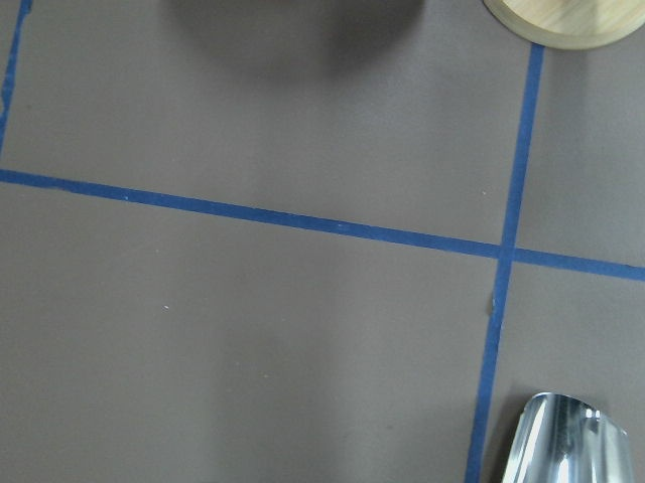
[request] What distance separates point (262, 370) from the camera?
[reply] roughly 0.351 metres
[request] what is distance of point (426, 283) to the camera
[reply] roughly 0.345 metres
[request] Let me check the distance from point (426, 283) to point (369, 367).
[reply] roughly 0.076 metres
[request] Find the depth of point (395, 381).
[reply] roughly 0.343 metres
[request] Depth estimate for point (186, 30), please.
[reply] roughly 0.368 metres
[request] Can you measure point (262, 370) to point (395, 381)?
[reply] roughly 0.100 metres
